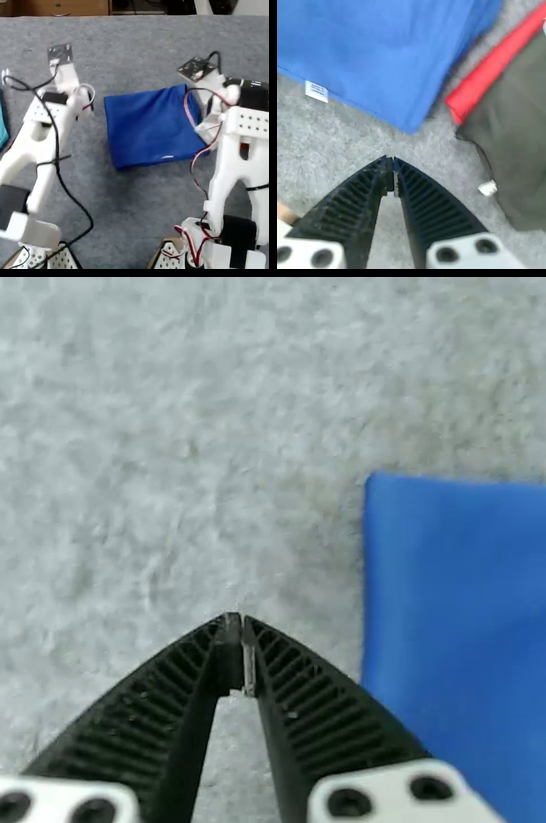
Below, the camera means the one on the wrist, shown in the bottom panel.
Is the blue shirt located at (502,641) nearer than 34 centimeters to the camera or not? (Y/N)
Y.
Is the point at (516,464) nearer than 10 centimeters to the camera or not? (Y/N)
N.
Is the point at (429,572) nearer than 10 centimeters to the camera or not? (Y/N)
N.
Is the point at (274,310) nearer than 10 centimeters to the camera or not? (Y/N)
N.
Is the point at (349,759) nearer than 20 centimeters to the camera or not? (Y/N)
Y.
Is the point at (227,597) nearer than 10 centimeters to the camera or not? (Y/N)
N.
